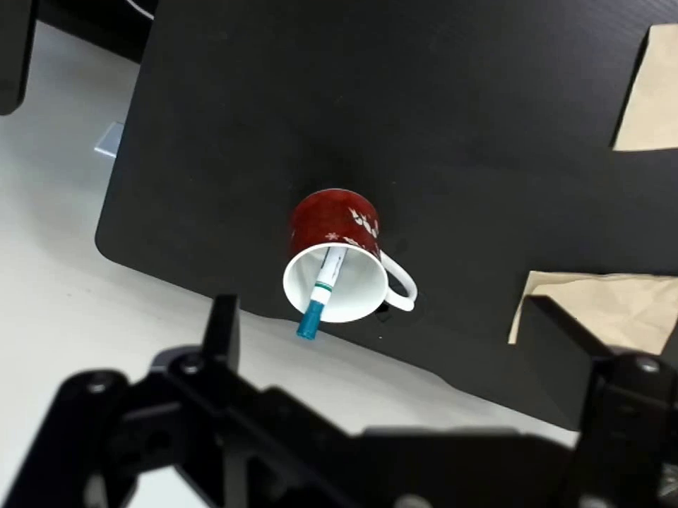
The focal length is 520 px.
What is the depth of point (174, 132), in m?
0.482
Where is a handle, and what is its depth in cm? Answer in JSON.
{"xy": [396, 300], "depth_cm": 50.4}
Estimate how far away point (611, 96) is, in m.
0.443
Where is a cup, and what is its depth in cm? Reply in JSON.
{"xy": [333, 217], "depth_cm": 46.1}
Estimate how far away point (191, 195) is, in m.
0.521
